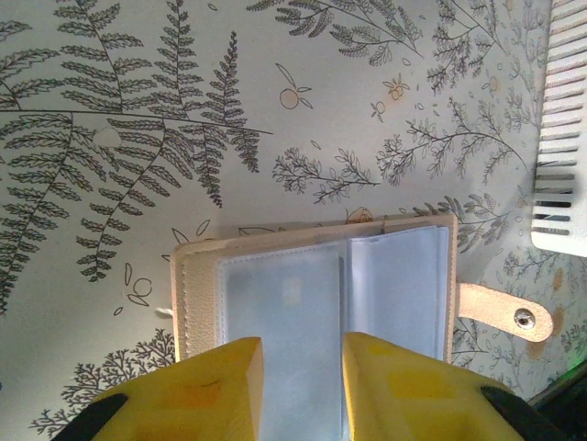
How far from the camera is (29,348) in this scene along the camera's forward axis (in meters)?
0.099

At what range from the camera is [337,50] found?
153 mm

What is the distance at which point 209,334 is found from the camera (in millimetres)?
120

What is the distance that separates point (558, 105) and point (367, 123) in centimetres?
18.5

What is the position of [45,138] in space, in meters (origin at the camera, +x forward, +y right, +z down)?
(0.097, -0.069, -0.023)

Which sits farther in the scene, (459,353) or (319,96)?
(459,353)

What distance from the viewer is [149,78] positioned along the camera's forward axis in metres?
0.111

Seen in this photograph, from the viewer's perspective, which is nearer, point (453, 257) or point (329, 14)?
point (329, 14)

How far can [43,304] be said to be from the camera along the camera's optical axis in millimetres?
100

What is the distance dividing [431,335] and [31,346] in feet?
0.584

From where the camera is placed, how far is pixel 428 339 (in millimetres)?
193

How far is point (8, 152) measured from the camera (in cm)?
9.3

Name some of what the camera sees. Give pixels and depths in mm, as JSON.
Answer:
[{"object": "card holder", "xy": [284, 308], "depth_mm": 136}, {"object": "small round snap", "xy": [524, 318], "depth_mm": 192}]

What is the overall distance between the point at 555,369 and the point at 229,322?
34.5 centimetres

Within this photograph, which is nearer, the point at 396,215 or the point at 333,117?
the point at 333,117

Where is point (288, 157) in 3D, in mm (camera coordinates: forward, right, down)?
(143, -3, -25)

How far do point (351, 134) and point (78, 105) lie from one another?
10.6 cm

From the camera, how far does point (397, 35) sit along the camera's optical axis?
174 mm
